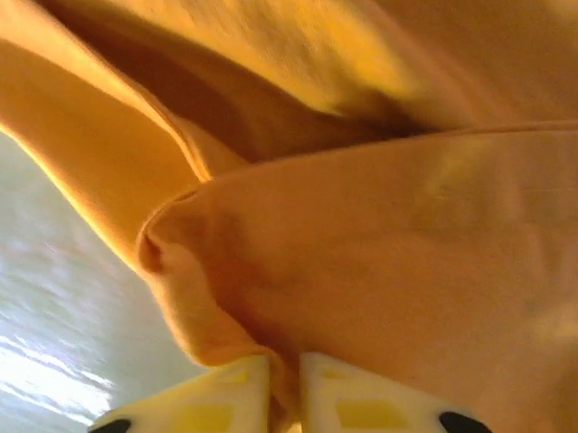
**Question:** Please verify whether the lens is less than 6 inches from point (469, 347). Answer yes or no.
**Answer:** yes

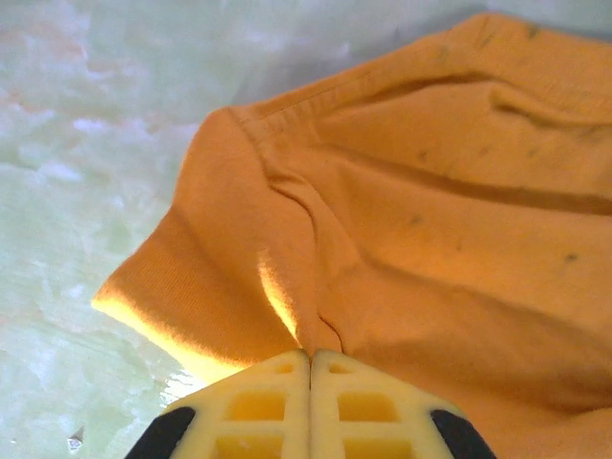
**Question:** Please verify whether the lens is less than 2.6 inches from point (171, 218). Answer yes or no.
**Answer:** no

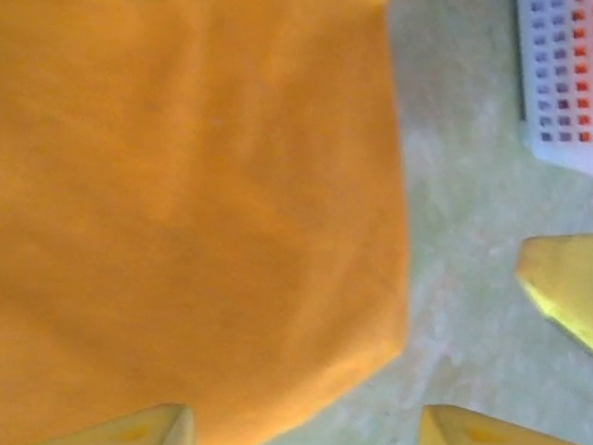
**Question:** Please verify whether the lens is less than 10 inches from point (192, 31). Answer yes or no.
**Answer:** yes

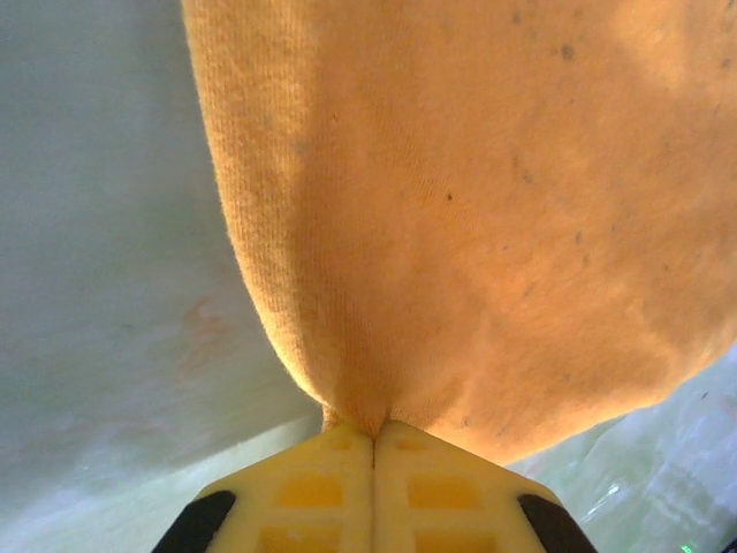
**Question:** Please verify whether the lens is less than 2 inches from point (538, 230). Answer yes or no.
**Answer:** no

